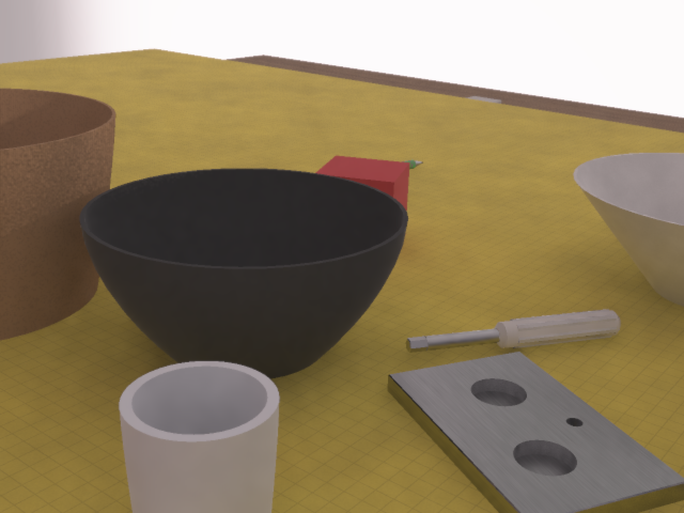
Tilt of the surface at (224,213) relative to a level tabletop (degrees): 67
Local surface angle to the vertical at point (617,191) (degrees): 41
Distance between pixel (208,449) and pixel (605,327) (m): 0.281
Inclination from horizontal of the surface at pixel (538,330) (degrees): 66
